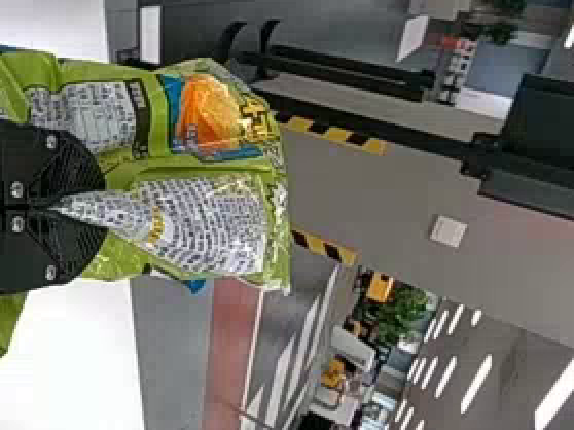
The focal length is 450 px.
| range delta the spot at 544,50 minus the spot at 254,428 | 6.80 meters |
| est. distance the spot at 447,227 to the spot at 307,3 | 1.63 meters |
| depth reading for the spot at 527,249 | 1.99 meters |
| more distant: the spot at 447,227 or the spot at 486,381 | The spot at 486,381 |
| camera-to-spot at 169,412 distance | 2.91 meters |
